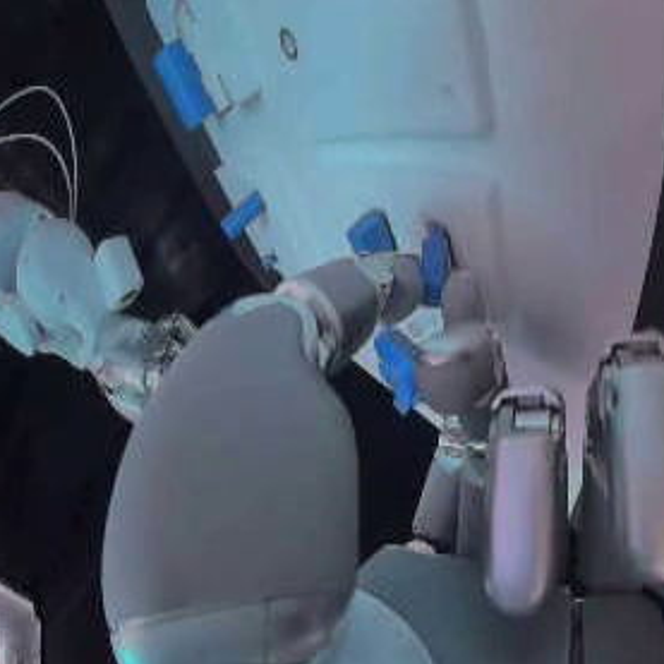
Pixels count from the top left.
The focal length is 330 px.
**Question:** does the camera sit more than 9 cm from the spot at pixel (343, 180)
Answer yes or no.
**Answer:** Yes

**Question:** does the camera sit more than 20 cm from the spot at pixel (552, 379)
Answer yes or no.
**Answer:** No

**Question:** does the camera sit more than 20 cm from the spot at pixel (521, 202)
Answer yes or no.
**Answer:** No

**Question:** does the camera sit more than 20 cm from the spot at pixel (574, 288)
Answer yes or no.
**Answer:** No

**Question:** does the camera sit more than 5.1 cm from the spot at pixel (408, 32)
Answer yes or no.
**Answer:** Yes

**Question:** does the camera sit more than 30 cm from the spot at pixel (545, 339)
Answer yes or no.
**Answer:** No

